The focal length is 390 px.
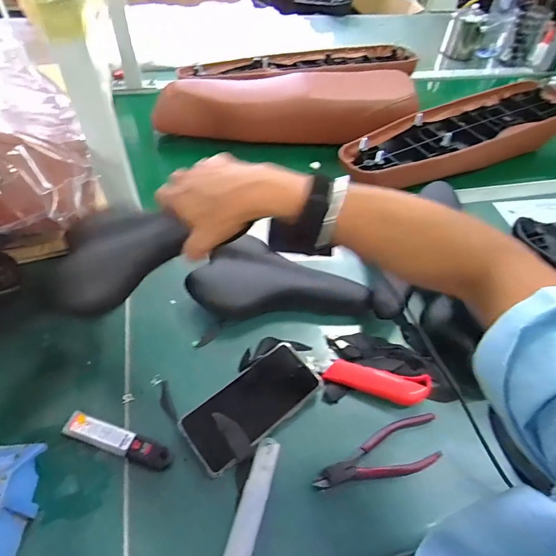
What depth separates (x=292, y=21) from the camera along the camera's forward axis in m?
1.428

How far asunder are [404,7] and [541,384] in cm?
228.9

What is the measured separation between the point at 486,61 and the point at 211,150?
1176 millimetres

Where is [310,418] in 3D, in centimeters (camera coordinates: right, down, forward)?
(4.0, 17.2, 47.8)

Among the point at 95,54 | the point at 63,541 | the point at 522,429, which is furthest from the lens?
the point at 95,54

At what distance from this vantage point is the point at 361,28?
150.5 centimetres

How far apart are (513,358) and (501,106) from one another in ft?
3.125

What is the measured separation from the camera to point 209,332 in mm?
534

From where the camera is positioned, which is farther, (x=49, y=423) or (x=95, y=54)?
(x=95, y=54)

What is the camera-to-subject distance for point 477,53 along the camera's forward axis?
139.1cm

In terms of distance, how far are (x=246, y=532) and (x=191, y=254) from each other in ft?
0.928

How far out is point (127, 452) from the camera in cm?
42.9

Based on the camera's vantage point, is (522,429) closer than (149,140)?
Yes

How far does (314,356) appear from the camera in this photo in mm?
533

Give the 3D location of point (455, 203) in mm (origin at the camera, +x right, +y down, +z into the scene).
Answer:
(291, -122, 639)

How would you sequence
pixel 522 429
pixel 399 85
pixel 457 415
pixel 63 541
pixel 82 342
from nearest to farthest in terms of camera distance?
pixel 522 429, pixel 63 541, pixel 457 415, pixel 82 342, pixel 399 85

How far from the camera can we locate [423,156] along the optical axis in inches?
31.30

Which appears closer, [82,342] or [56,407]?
[56,407]

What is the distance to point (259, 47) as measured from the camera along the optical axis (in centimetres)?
123.2

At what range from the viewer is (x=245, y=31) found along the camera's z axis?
128.3cm

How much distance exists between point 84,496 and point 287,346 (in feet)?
0.916

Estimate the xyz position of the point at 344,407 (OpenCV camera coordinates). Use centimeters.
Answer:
(8.4, 16.3, 48.9)

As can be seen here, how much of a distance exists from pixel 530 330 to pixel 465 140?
31.12 inches
